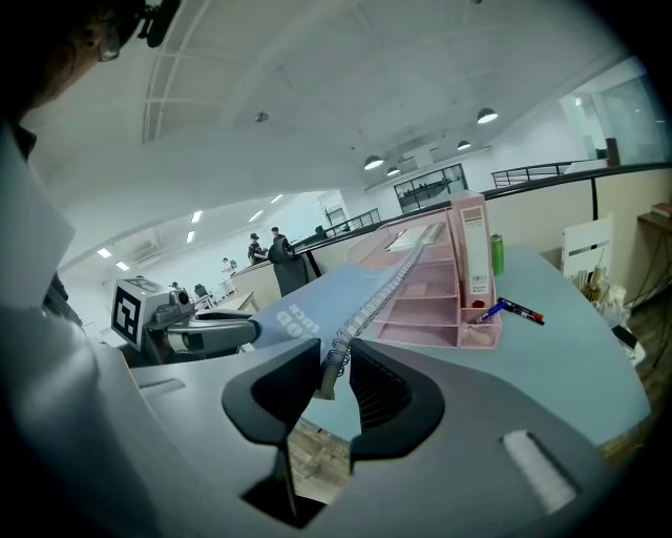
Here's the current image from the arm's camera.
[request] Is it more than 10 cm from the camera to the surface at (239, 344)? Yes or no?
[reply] yes
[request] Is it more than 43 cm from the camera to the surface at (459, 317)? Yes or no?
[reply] no
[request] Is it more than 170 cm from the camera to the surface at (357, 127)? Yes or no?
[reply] yes
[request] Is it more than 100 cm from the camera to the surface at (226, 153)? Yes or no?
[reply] yes
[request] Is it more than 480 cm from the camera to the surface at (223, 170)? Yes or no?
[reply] no
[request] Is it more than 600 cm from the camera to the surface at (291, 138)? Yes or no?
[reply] no
